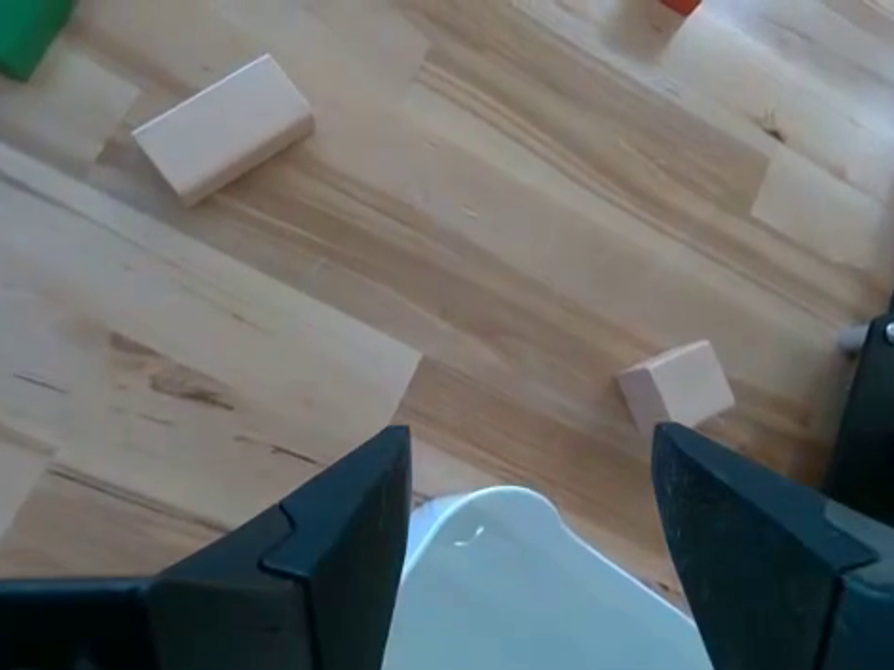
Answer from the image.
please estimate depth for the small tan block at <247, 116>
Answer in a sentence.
The small tan block at <247, 116> has a depth from the camera of 238 millimeters.
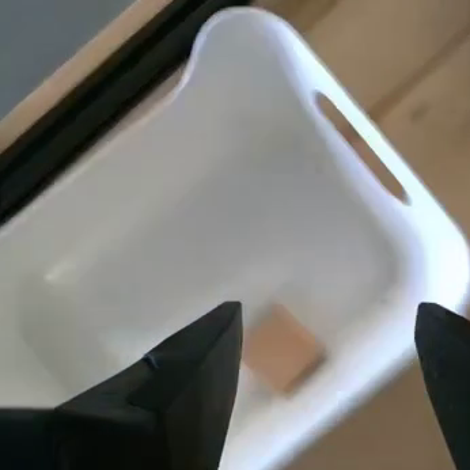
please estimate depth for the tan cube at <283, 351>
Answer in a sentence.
The tan cube at <283, 351> has a depth from the camera of 202 millimeters.
